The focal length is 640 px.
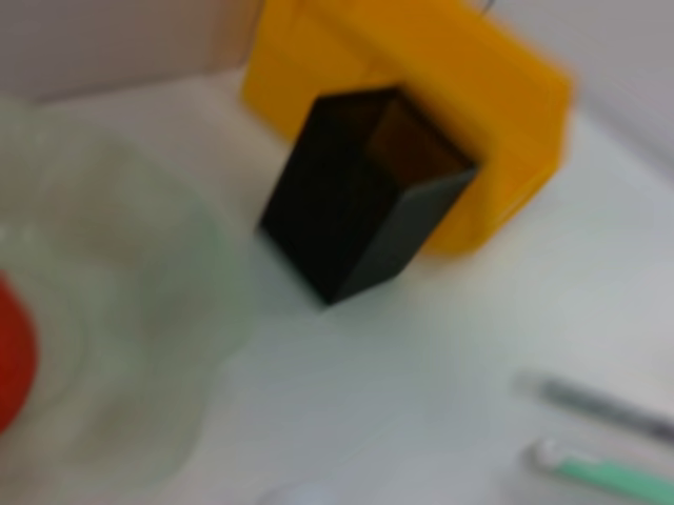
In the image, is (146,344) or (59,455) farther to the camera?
(146,344)

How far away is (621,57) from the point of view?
0.736m

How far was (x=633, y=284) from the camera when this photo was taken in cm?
53.5

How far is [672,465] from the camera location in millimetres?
421

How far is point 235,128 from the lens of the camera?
466mm

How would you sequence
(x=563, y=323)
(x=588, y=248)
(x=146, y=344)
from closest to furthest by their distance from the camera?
(x=146, y=344), (x=563, y=323), (x=588, y=248)

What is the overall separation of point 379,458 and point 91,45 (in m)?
0.300

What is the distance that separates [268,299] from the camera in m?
0.378

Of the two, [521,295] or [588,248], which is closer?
[521,295]

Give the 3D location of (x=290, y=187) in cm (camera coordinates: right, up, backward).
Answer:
(-2.3, 4.0, -37.4)

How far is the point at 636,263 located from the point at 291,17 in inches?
14.08

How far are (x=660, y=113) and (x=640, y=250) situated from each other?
245 mm

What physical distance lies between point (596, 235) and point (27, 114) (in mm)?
454

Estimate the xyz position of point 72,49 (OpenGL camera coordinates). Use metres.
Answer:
(-0.157, 0.125, -0.394)

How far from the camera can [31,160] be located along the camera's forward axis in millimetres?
324

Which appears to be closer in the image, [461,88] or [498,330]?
[498,330]

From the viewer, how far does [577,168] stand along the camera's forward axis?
24.69 inches

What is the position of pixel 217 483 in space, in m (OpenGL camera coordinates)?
(-0.052, -0.106, -0.299)

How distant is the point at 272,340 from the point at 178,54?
0.229 m

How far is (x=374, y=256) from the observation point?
1.220ft

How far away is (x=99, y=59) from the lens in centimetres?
41.6

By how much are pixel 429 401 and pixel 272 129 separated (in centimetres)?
23.2

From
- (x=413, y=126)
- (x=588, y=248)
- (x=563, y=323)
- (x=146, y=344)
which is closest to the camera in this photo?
(x=146, y=344)
